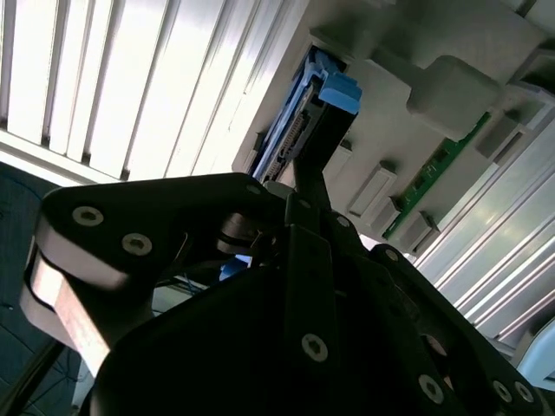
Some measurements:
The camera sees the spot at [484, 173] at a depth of 0.315 m.
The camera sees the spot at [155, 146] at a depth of 0.323 m.
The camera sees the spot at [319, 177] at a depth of 0.151 m.
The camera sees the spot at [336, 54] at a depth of 0.232 m.
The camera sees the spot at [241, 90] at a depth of 0.292 m.
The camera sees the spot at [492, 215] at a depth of 0.336 m.
